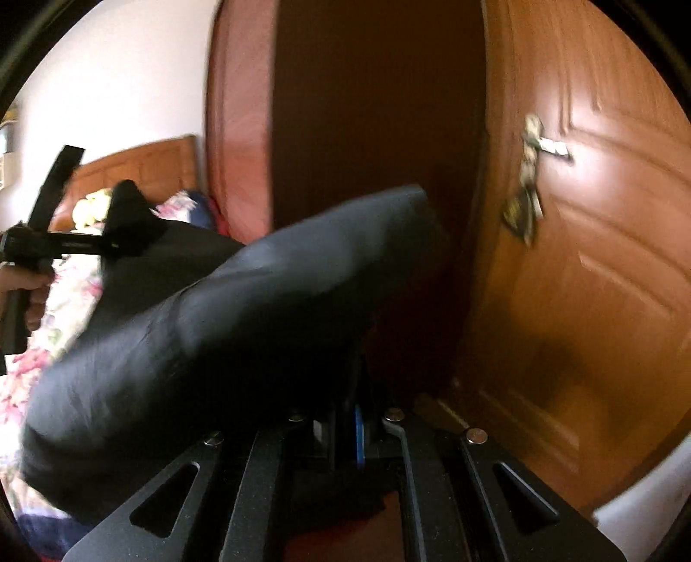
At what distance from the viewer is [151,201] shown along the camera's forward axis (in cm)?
156.2

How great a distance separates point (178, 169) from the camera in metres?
1.63

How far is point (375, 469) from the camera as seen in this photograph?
0.07m

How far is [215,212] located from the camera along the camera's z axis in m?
1.33

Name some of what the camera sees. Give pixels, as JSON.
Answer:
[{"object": "handle", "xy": [546, 145]}, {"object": "garment", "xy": [225, 329]}]

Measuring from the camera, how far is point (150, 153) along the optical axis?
1.43 metres

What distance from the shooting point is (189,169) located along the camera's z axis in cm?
166.3
